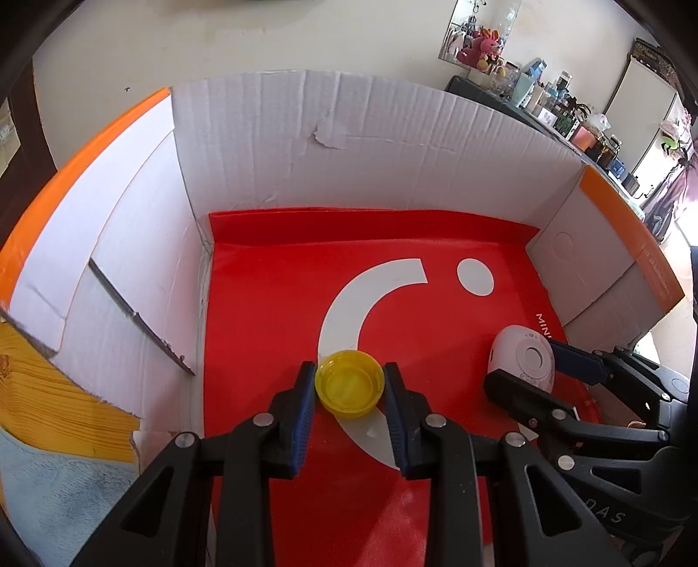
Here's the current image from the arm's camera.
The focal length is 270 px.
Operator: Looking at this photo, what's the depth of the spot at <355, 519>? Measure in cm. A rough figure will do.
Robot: 9
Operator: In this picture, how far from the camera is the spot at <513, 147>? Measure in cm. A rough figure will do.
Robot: 13
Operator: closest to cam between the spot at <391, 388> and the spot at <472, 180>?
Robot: spot at <391, 388>
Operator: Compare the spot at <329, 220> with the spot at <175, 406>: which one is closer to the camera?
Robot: spot at <175, 406>
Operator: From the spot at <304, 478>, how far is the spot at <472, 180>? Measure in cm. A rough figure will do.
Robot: 19
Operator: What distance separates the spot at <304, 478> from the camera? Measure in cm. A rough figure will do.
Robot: 10
